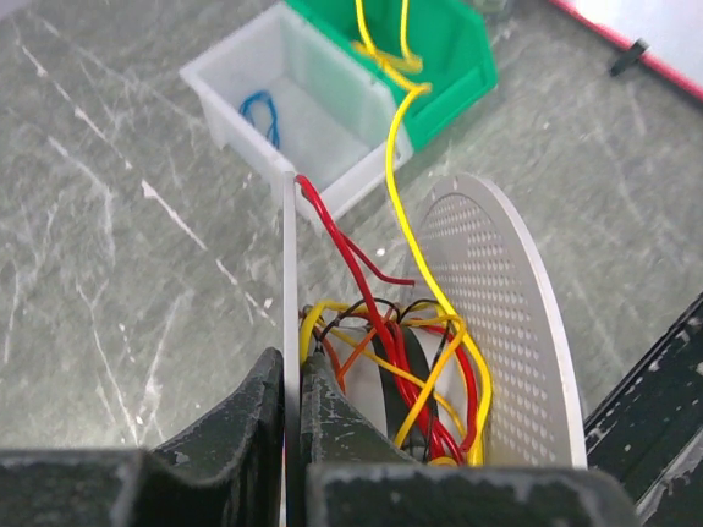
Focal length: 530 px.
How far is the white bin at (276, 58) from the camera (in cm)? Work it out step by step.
True size: about 18.6 cm
Edges: (224, 40), (374, 185)
Apparent size = sqrt((374 - 224)^2 + (185 - 40)^2) = 209 px
Depth = focal length * true size / apparent size = 530 * 18.6 / 209 = 47.2 cm
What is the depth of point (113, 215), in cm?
49.7
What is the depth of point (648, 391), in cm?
44.3
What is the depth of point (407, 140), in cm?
47.7
